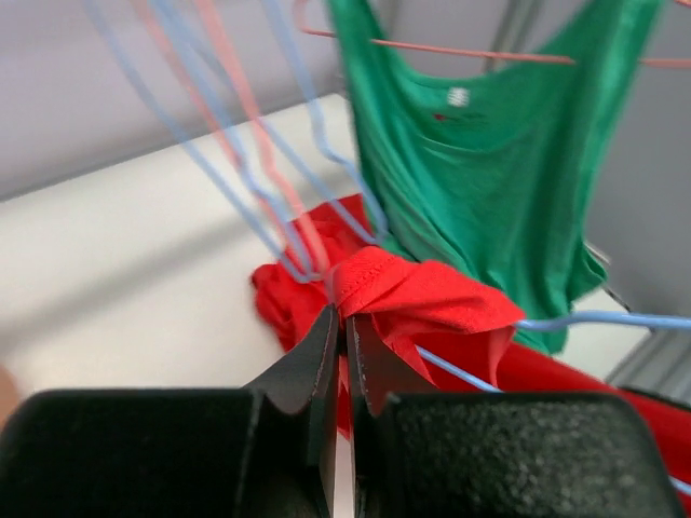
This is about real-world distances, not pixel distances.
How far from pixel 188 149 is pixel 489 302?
0.686 m

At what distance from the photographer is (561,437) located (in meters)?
0.032

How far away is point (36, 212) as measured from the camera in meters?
0.617

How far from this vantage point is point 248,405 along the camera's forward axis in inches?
1.33

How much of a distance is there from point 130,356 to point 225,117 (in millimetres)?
450

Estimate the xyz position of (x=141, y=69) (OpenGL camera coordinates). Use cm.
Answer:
(-30.9, 29.5, -63.0)

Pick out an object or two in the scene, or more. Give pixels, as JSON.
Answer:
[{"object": "hanger wire", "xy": [605, 319]}]

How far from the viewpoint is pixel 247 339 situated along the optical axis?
21.26 inches

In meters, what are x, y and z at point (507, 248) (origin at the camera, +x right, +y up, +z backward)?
(0.185, 0.020, -0.488)

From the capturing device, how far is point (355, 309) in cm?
13.1

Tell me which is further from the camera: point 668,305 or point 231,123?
point 231,123

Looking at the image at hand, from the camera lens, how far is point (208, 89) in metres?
0.699

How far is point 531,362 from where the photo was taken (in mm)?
374

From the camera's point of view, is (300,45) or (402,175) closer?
(402,175)

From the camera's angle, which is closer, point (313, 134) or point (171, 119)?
point (171, 119)

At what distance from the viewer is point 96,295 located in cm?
55.1

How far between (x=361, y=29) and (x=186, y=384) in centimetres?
44.2

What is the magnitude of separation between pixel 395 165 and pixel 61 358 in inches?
17.97
